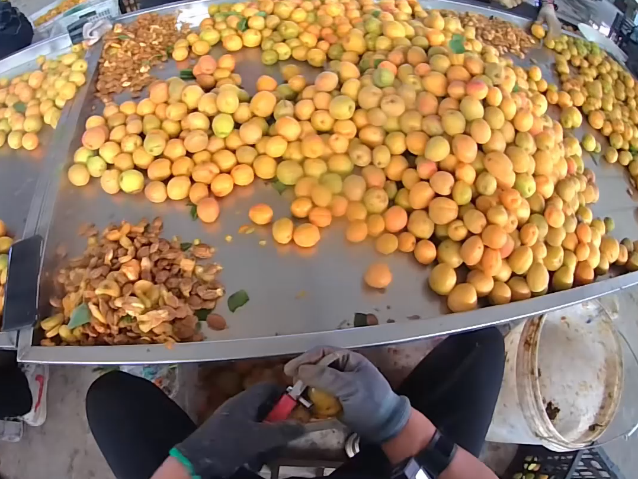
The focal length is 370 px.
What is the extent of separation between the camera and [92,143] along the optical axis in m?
0.593

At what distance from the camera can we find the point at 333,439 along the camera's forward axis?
0.789m

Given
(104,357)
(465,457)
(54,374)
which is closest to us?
(465,457)

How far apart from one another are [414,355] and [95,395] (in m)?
0.756

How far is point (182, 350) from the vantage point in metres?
0.437

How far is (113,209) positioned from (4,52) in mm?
1026

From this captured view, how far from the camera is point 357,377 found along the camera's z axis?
0.355 m

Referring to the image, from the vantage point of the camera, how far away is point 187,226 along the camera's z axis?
59.3cm

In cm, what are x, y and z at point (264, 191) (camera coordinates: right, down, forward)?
(-9.5, -8.5, 63.7)

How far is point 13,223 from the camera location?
0.553 m

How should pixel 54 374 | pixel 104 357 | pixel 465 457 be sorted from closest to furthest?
1. pixel 465 457
2. pixel 104 357
3. pixel 54 374

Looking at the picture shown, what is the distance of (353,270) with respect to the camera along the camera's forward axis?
0.581 metres

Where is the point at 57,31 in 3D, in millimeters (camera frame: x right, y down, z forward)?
(-1117, -1015, 1157)

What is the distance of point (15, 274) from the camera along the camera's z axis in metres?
0.435

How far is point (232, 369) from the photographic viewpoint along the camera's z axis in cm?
64.6

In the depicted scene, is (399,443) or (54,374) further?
(54,374)

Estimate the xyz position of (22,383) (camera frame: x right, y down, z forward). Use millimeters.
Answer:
(-714, 360, 624)

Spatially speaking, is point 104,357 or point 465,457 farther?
point 104,357

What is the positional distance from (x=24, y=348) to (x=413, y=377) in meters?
0.666

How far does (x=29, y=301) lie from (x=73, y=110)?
1.506ft

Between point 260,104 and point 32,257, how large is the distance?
49.0 cm

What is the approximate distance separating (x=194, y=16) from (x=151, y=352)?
40.00 inches
